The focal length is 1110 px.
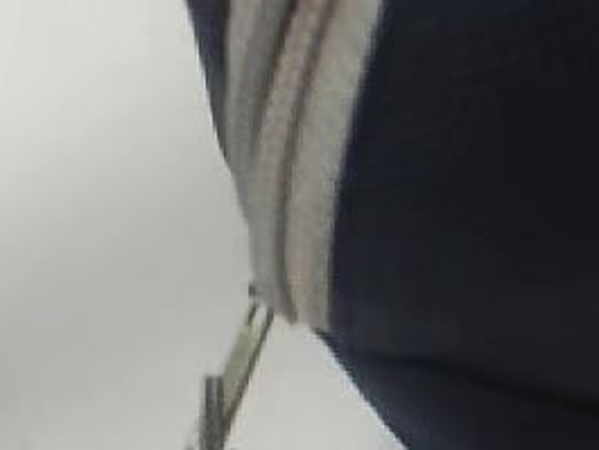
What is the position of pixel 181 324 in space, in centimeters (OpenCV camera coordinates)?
(-2.6, 2.2, 24.7)

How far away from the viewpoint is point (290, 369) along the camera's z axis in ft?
0.791

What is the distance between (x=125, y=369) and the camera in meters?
0.244

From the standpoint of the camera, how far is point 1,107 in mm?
273

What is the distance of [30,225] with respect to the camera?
0.260 meters

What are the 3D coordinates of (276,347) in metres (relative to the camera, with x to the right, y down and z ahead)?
(-0.005, 0.027, 0.244)

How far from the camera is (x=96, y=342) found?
24.7 centimetres

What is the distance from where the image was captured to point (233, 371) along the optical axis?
9.45 inches

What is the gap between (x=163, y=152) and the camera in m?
0.263

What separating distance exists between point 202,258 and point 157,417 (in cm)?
3.8

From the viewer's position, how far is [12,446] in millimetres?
240

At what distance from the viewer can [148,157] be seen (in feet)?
0.864

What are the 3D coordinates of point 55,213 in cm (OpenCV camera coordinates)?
(-5.8, -0.3, 26.0)
